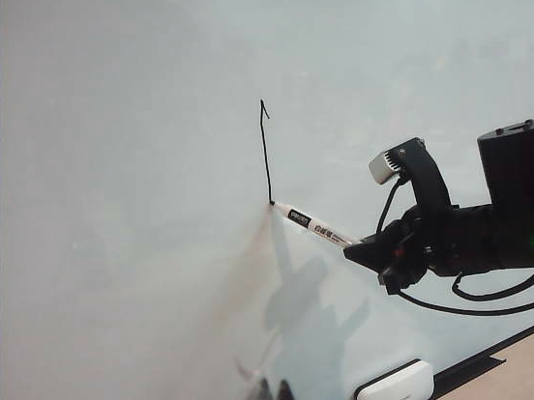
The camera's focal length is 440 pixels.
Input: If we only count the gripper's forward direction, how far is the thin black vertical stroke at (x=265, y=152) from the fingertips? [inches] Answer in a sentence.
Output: For the fingertips to be even with the thin black vertical stroke at (x=265, y=152), the arm must advance 15.9 inches.
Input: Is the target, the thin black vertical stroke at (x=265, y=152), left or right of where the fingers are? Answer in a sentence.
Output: Horizontally, the thin black vertical stroke at (x=265, y=152) is offset from the gripper to the left.
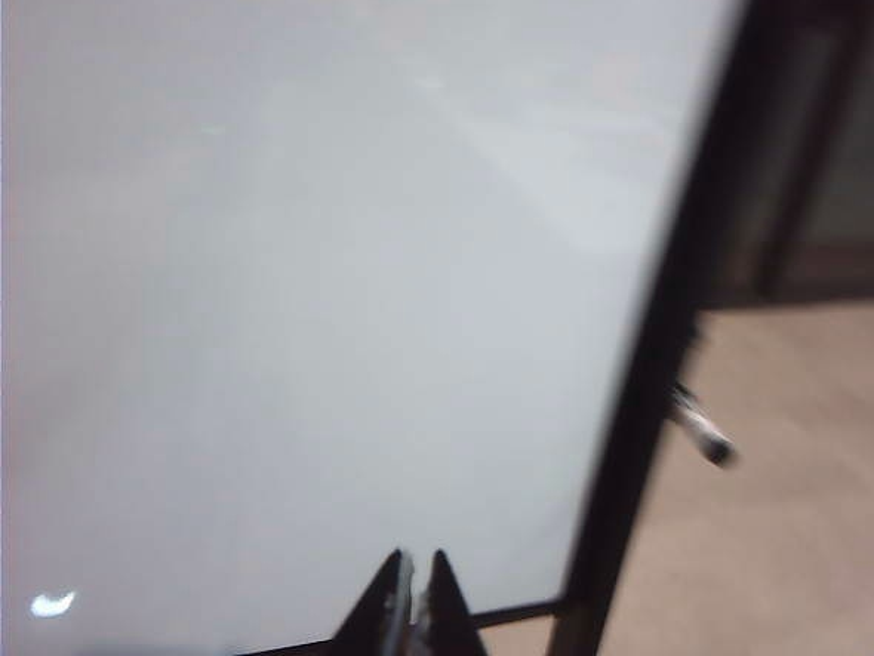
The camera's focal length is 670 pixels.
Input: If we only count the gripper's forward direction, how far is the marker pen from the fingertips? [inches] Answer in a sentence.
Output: For the fingertips to be even with the marker pen, the arm must advance 9.4 inches.
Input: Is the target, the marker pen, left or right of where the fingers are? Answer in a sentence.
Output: Horizontally, the marker pen is offset from the gripper to the right.
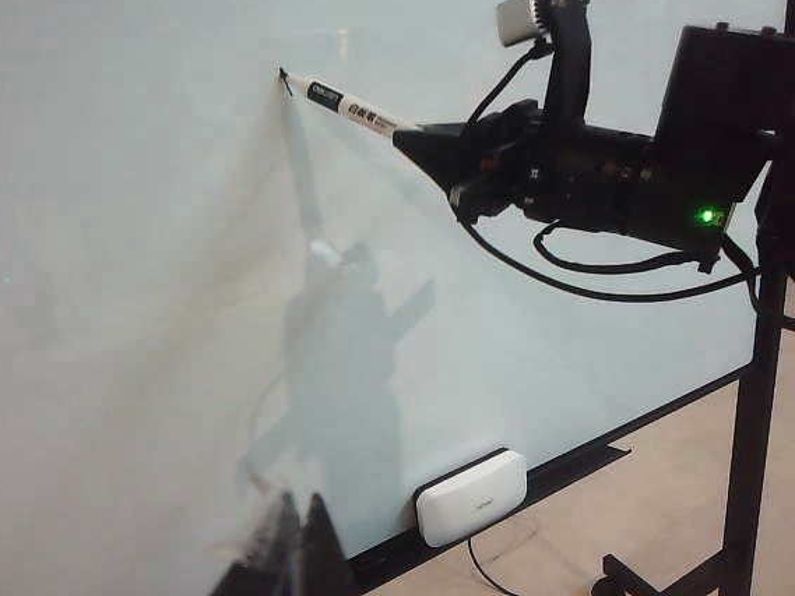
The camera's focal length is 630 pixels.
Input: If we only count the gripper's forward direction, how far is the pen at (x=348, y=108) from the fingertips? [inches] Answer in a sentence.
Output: For the fingertips to be even with the pen at (x=348, y=108), the arm must advance 15.5 inches.
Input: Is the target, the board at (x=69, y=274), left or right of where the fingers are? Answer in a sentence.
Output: Horizontally, the board at (x=69, y=274) is offset from the gripper to the left.
